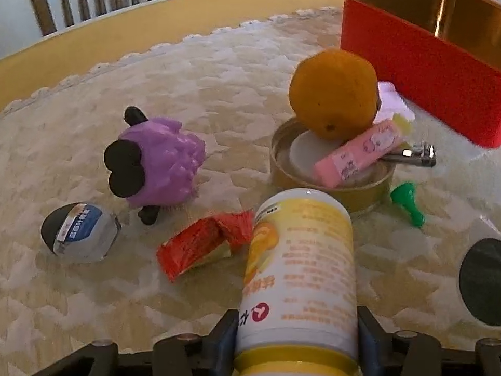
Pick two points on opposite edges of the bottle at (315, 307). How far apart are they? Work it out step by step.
Actual size ≈ 4.1 cm
Endpoints: (240, 307), (356, 308)
Size in pixels = √((356 − 240)² + (308 − 307)²) = 116 px
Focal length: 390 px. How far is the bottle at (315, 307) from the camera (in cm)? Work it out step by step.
Distance = focal length × actual size / size in pixels = 390 × 4.1 / 116 = 13.8 cm
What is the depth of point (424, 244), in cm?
21.3
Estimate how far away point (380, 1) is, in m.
0.338
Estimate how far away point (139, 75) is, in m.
0.331
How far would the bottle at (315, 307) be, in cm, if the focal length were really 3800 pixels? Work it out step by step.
Distance = focal length × actual size / size in pixels = 3800 × 4.1 / 116 = 134.3 cm
